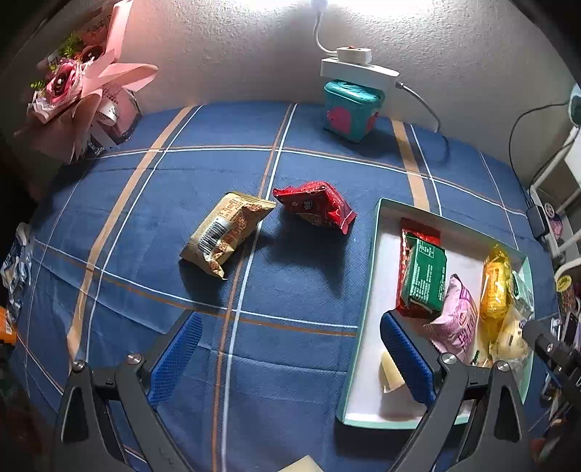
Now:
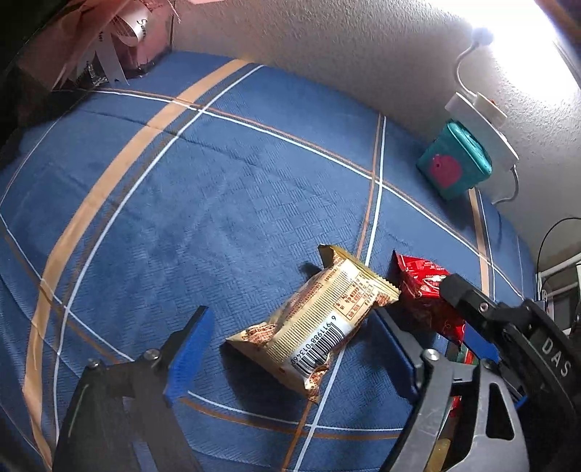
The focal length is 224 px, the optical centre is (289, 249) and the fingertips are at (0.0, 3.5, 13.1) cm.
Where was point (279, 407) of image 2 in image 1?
[212, 295]
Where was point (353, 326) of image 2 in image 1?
[229, 222]
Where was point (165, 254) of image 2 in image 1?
[152, 226]
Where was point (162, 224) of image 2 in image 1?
[149, 213]
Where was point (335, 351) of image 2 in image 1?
[225, 240]
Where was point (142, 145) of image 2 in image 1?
[136, 179]
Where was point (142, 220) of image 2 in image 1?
[140, 215]
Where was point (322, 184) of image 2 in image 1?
[235, 165]
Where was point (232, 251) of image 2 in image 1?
[184, 214]
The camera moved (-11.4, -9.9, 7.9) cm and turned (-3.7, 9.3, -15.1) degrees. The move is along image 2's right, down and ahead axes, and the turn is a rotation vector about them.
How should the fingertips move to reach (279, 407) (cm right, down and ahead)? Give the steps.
Same point in image 1: (212, 295)
Lens distortion: too large to triangulate
Depth by eye ~ 12.3 cm
Right of the camera ~ -0.7 cm
Down from the camera ~ 10.7 cm
From the fingertips = (right, down, depth) - fingertips = (-0.7, 10.7, 12.3) - (0.0, 3.5, 13.1) = (-0.7, 7.2, -0.8) cm
Would the fingertips close on that exact spot? no
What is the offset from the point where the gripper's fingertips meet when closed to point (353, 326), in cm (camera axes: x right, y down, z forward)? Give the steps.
Same point in image 1: (229, 222)
Lens distortion: small
With the camera's turn undone = (229, 222) rotated by (3.7, -9.3, 15.1) degrees = (199, 185)
Shift in x = 199 - 353 = -154 px
Pixels from centre = 199 - 289 = -90 px
Depth = (focal length * move right - pixels from centre * move ahead) / shift = (224 * (-11.4) - (-90) * 7.9) / (-154) = (-2553.6 - (-711)) / (-154) = -1842.6 / (-154) = 12.0 cm
Right of the camera ~ 3.7 cm
Down from the camera ~ 4.5 cm
From the fingertips = (right, down, depth) - fingertips = (3.7, 4.5, 12.0) - (0.0, 3.5, 13.1) = (3.7, 1.0, -1.1) cm
Would the fingertips close on that exact spot? maybe
